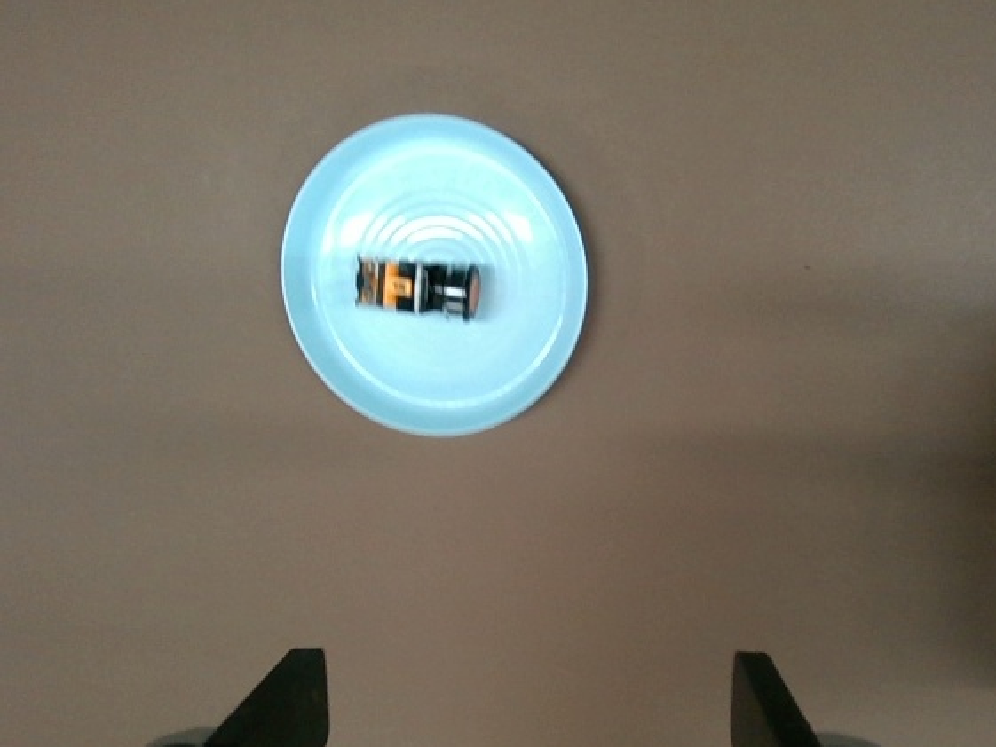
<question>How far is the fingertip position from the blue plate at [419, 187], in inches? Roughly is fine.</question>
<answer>13 inches</answer>
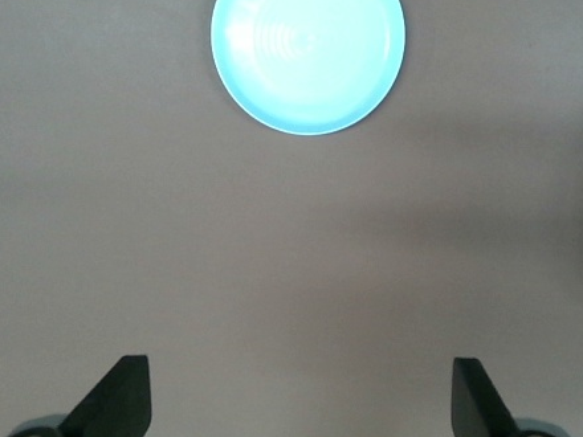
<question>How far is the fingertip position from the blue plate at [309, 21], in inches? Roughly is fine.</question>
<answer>16 inches</answer>
